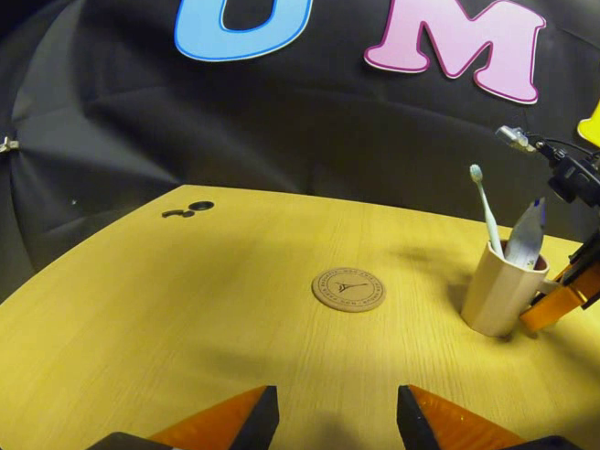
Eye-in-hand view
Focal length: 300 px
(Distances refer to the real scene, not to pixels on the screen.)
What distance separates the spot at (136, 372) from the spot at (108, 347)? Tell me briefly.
I get 5.2 cm.
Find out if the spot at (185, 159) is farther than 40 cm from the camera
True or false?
True.
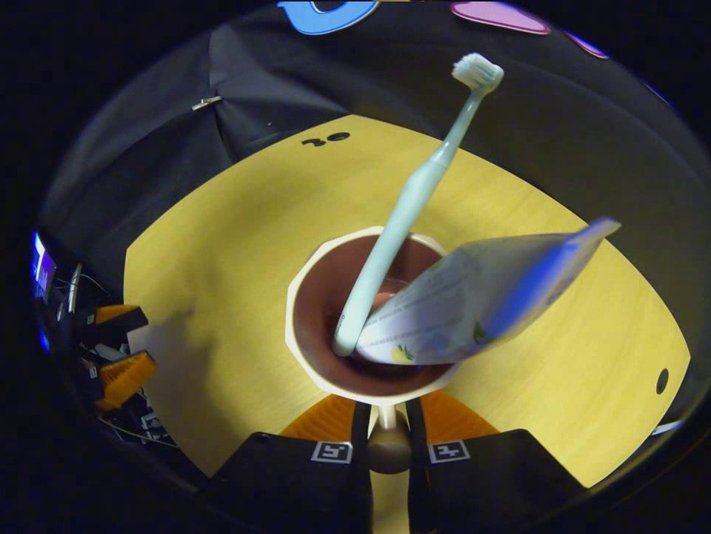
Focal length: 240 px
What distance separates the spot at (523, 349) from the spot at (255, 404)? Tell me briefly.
I get 28.0 cm.
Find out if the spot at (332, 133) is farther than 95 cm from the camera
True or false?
False.
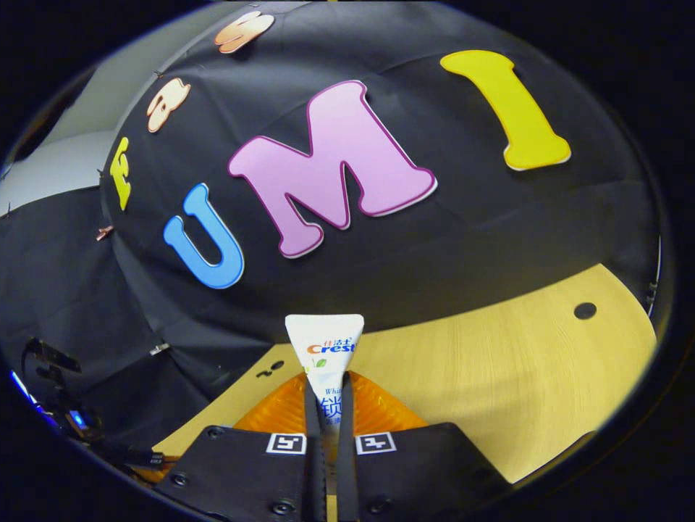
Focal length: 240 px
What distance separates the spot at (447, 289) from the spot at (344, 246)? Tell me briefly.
I get 23.9 cm.
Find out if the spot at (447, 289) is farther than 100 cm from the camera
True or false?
False.
